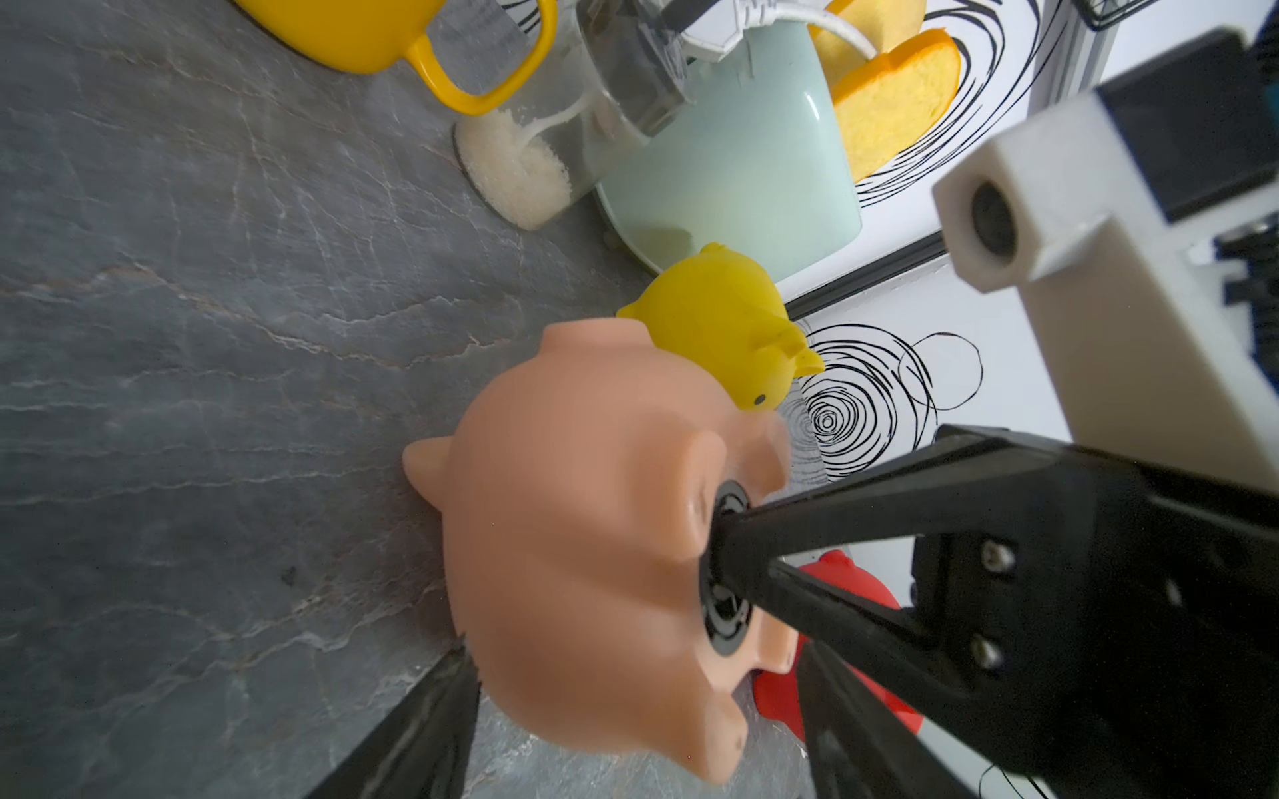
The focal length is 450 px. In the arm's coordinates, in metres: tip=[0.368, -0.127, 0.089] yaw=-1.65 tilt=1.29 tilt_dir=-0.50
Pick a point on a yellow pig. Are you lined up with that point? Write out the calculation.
Yellow pig: at (719, 325)
Going straight down, the gripper lands at: (571, 663)
Gap right in the image ~ 0.100 m
Gap up in the image ~ 0.171 m
Image right, in the arm's axes = (cos(yaw), sin(yaw)) = (cos(-1.65), sin(-1.65)) = (-0.079, -0.997)
Image up, in the arm's axes = (-sin(yaw), cos(yaw)) = (0.997, -0.079)
Move = gap right * image right + gap up * image up = 0.100 * (-0.079, -0.997) + 0.171 * (0.997, -0.079) = (0.163, -0.113) m
Goal = tip + move = (0.368, -0.127) + (0.163, -0.113) = (0.531, -0.240) m
Distance to move = sqrt(0.163**2 + (-0.113)**2) = 0.198 m
Lined up (within 0.02 m)? 0.198 >= 0.02, so no
